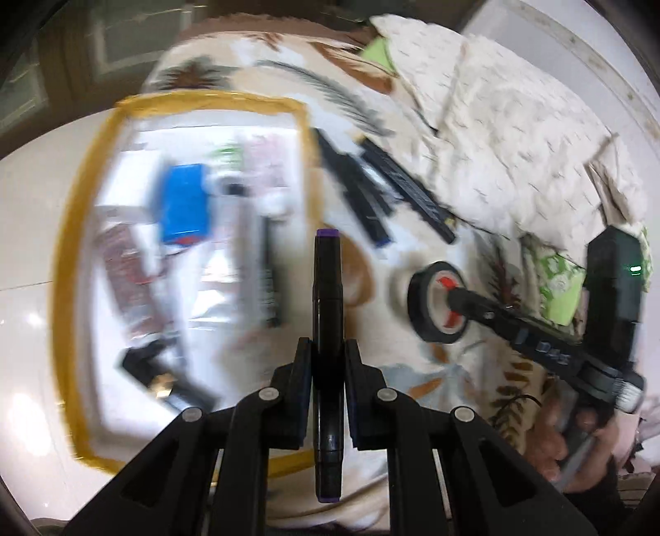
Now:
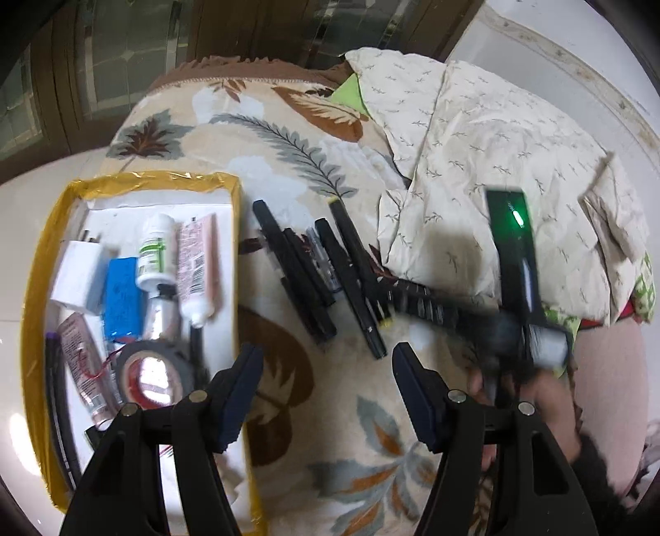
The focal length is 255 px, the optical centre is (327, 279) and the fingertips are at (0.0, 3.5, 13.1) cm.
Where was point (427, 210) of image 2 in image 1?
[459, 153]
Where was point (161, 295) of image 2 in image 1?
[233, 195]
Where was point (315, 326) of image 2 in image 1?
[374, 235]
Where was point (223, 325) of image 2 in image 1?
[295, 226]
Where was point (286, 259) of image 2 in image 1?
[347, 176]
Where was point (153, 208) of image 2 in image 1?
[212, 128]
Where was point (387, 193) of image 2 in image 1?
[420, 137]
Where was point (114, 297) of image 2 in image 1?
[176, 200]
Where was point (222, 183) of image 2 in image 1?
[288, 107]
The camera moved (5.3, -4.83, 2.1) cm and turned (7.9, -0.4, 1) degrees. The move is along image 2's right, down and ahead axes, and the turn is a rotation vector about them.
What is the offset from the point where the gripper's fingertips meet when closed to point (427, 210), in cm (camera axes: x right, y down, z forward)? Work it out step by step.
Match in image 1: (459, 153)
Lens distortion: too large to triangulate
Estimated depth ≈ 25.6 cm
Right of the camera ≈ 10.9 cm
Down from the camera ≈ -7.6 cm
Offset = (right, down, depth) - fingertips = (10.9, -7.6, 25.6) - (0.0, 3.5, 13.1) = (10.9, -11.1, 12.5) cm
Would the fingertips close on that exact spot? no
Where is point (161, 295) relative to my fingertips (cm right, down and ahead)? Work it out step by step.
Match in image 1: (233, 195)
Lens distortion: too large to triangulate
Estimated depth ≈ 15.8 cm
Right of the camera ≈ -12.2 cm
Down from the camera ≈ 1.1 cm
Offset = (right, down, depth) - fingertips = (-12.2, 1.1, 15.8) - (0.0, 3.5, 13.1) = (-12.2, -2.4, 2.7) cm
Would the fingertips close on that exact spot? no
